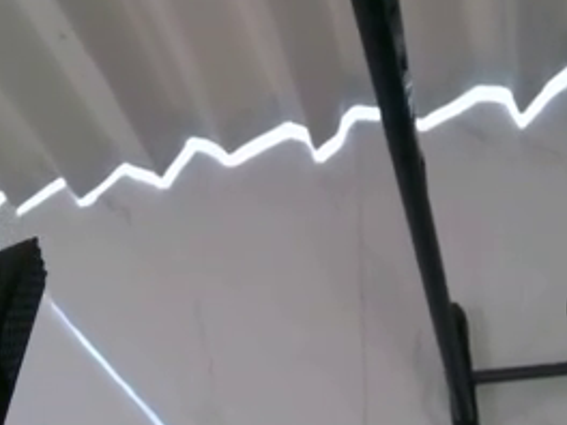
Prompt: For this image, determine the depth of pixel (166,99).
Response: Approximately 136 centimetres.

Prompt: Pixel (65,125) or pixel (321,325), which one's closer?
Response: Pixel (321,325).

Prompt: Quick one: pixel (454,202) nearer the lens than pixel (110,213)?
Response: Yes.

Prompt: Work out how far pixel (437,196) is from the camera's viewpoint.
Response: Approximately 128 centimetres.

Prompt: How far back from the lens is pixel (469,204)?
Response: Approximately 125 centimetres.

